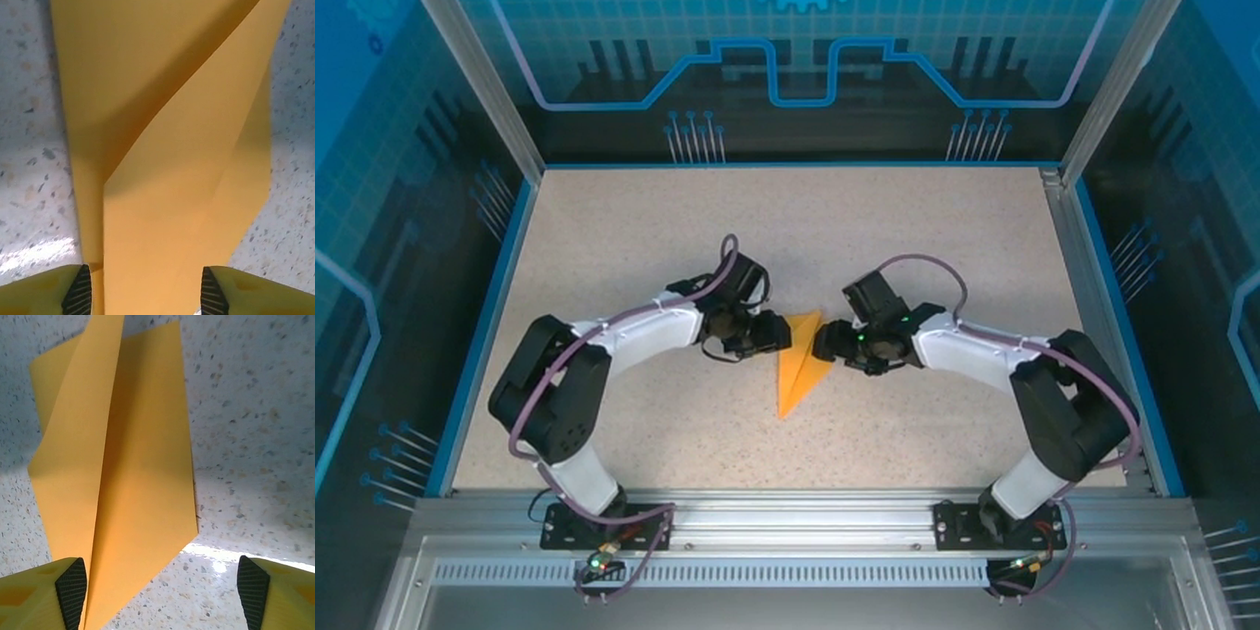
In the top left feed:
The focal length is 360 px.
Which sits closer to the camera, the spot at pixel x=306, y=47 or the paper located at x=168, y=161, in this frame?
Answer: paper located at x=168, y=161
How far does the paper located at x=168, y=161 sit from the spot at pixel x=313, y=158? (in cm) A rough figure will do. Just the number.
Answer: 11
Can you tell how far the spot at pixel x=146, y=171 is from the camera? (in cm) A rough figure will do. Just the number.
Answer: 12
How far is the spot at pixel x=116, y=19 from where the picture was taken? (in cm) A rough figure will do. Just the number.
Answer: 12
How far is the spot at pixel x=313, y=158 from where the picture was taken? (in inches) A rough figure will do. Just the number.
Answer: 8
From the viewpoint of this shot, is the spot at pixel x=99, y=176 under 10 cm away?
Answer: no
